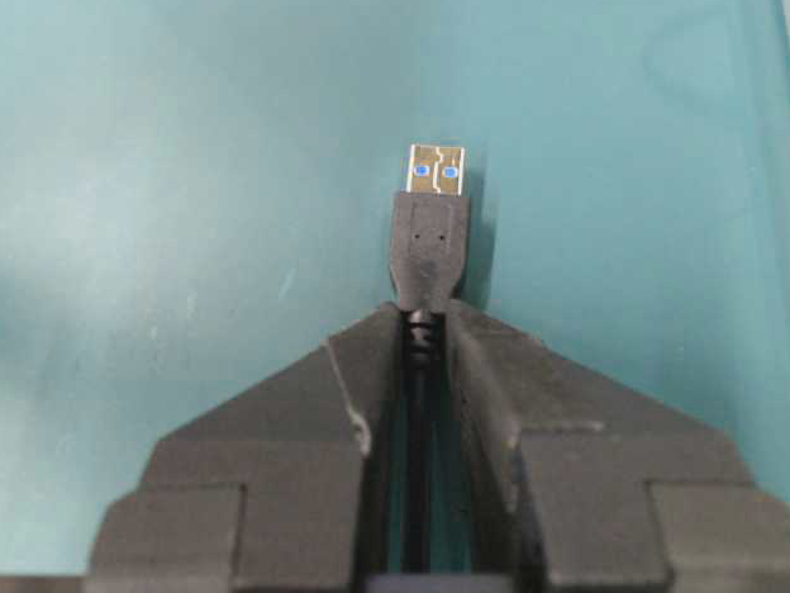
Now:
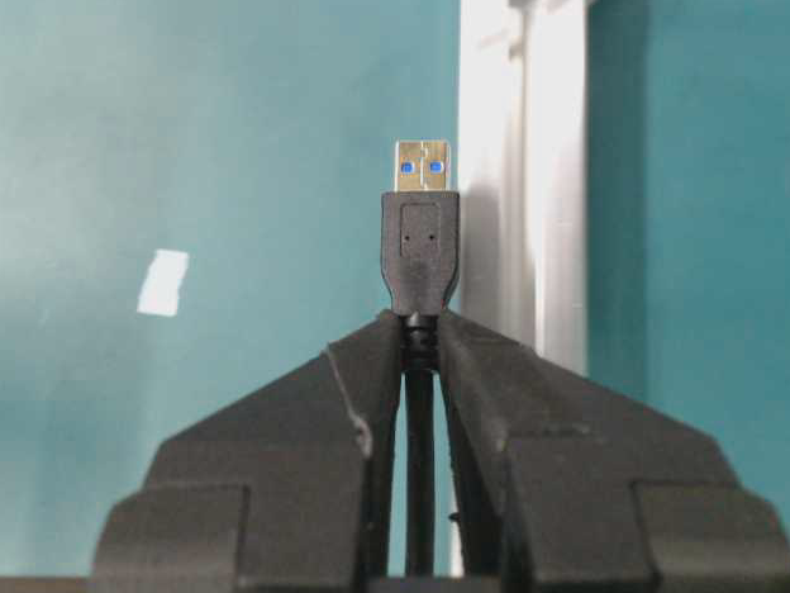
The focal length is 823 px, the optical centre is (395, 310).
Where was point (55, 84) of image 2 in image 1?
out of view
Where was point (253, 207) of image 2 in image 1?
out of view
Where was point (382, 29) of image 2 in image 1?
out of view
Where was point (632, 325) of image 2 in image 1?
out of view
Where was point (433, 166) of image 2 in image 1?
moved
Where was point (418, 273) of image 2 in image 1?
moved
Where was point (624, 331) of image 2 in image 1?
out of view
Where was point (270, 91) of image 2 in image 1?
out of view
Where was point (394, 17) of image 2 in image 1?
out of view
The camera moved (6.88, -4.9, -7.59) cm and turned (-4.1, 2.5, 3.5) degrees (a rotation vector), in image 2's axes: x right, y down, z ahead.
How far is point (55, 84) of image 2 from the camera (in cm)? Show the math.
Match in image 1: out of view, so can't triangulate
Depth ≈ 23.3 cm
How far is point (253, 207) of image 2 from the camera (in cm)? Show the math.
Match in image 1: out of view, so can't triangulate
Depth ≈ 22.3 cm
